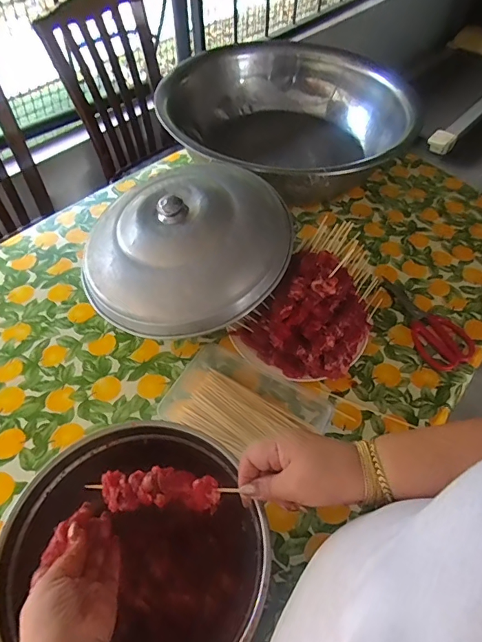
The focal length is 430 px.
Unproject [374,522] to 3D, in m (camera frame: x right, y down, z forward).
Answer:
(0.107, 0.162, 0.345)

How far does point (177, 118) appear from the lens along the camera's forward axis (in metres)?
1.146

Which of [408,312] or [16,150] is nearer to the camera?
[408,312]

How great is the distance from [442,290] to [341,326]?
0.291 metres

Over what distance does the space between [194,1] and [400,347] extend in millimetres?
1587

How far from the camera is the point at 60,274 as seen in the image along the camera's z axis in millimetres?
869

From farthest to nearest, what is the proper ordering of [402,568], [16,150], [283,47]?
[16,150] > [283,47] > [402,568]

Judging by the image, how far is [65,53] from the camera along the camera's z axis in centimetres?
129.9

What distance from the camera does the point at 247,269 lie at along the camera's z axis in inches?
26.64

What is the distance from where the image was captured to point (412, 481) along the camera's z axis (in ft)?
1.192

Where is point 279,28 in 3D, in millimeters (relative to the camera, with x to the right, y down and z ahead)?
(198, -1519, 2231)

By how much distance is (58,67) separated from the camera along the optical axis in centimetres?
129.6

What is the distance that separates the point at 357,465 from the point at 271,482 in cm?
8.2

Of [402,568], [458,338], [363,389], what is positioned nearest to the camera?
[402,568]

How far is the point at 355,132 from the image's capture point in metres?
1.158

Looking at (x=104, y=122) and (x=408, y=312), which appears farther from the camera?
(x=104, y=122)

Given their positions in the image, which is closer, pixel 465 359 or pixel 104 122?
pixel 465 359

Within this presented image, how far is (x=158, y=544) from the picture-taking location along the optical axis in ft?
1.771

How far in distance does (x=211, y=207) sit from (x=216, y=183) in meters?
0.067

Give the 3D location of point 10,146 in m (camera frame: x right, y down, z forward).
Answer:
(-0.689, -0.524, 1.287)

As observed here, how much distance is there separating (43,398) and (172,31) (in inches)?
64.65

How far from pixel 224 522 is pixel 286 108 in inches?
44.08

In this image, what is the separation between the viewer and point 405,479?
367 millimetres
